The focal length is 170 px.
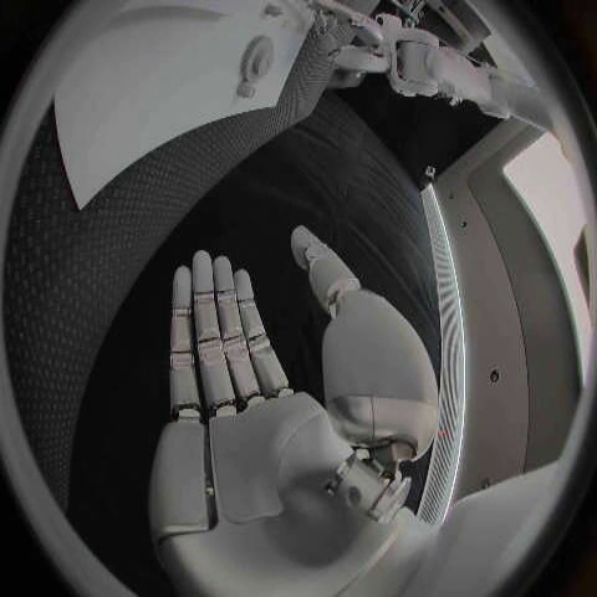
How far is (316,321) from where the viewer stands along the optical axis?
658 mm

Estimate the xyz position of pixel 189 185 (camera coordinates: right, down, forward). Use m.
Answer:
(-0.165, -0.143, 0.213)

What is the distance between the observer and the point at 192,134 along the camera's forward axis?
15.1cm

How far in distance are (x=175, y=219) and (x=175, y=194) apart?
4.3 centimetres

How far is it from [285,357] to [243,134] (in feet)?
1.707

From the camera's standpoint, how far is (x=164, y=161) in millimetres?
136

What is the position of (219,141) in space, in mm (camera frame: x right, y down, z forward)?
(-121, -206, 212)

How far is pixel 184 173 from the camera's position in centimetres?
18.4

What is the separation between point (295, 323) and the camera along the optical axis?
2.024 ft

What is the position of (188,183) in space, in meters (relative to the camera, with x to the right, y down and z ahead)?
(-0.162, -0.142, 0.206)

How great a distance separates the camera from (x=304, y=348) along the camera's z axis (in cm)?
60.0

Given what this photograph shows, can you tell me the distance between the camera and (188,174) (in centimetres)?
19.4

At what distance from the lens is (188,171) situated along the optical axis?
0.189 m

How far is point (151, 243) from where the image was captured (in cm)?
19.0

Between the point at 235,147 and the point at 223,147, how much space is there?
4.9cm
